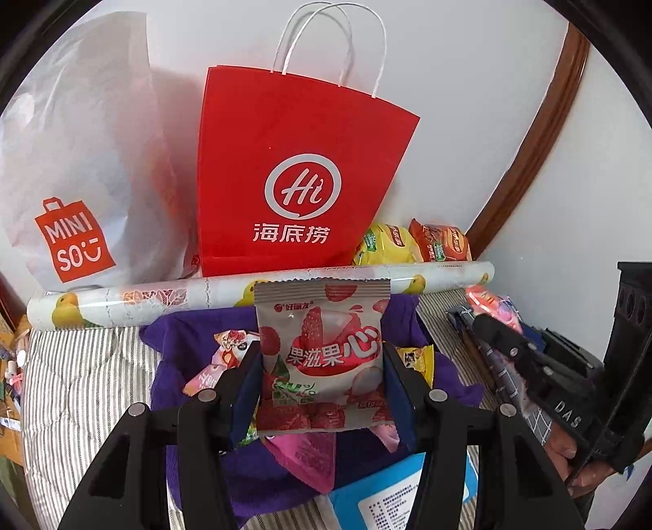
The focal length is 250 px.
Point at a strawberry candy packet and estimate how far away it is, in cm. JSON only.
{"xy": [320, 328], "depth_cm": 10.9}
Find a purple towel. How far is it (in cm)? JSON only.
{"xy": [261, 486], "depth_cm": 16.7}
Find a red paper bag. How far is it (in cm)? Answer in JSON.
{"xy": [300, 159], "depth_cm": 22.7}
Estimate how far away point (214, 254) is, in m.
0.290
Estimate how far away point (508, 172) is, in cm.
47.5
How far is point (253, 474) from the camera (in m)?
0.178
